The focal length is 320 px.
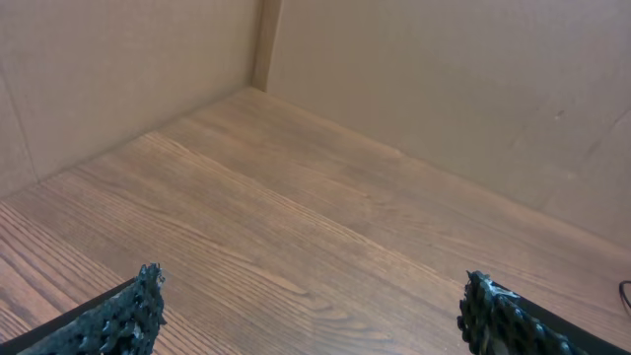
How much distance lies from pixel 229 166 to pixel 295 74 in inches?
15.14

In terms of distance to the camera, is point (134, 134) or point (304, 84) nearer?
point (134, 134)

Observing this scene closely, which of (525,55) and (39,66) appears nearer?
(39,66)

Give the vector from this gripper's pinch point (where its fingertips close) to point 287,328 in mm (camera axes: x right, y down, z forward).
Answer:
(-37, 165, 326)

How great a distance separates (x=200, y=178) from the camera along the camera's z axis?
0.606m

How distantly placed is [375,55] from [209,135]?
17.52 inches

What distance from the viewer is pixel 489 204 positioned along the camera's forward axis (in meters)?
0.773

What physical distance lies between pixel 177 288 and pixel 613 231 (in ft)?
3.168

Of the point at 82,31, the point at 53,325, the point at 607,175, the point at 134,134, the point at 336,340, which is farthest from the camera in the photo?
the point at 607,175

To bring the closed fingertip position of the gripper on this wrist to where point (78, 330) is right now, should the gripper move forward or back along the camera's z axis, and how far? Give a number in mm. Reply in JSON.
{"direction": "back", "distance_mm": 31}

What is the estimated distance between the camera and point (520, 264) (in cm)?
62.8

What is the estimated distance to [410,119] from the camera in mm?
833

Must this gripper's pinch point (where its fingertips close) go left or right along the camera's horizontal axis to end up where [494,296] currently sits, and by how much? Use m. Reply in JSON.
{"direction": "right", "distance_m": 0.046}

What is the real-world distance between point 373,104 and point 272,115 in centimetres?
27.1

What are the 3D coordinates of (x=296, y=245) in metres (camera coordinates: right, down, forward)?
(-0.034, 0.111, 0.535)

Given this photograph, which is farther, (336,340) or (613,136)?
(613,136)

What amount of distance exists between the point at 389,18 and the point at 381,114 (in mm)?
234

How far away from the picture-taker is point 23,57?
16.74 inches

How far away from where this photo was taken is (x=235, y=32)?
2.713 feet

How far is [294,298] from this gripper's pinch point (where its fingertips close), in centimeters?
39.0

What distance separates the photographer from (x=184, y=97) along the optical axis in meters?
0.753

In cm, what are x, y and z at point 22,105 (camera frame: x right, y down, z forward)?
(-41.5, -10.3, 44.7)

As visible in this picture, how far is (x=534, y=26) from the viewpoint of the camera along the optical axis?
0.643 meters

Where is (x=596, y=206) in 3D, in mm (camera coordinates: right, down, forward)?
(668, 67, 755)

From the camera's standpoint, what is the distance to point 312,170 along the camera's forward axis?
715 mm

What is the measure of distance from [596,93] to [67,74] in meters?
0.976

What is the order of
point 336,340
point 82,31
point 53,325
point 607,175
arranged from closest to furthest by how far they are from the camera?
point 53,325, point 336,340, point 82,31, point 607,175
